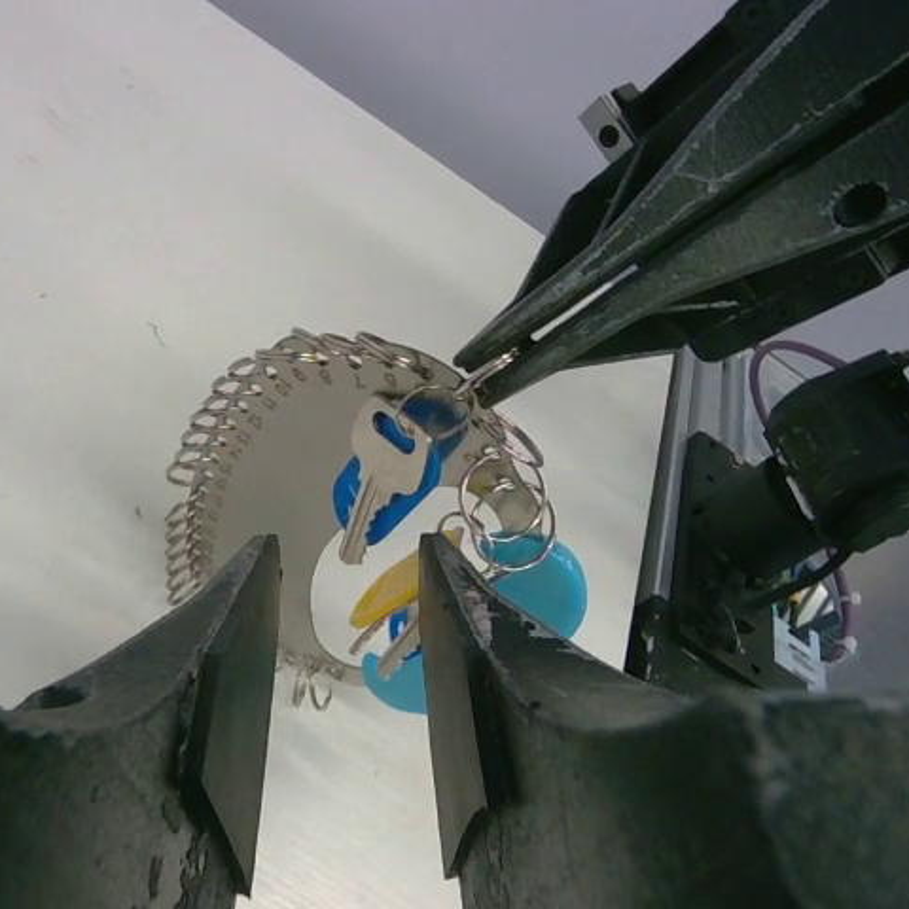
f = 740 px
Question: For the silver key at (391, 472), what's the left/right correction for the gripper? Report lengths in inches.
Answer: right 0.4 inches

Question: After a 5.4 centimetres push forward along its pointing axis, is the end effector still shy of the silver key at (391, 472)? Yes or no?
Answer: no

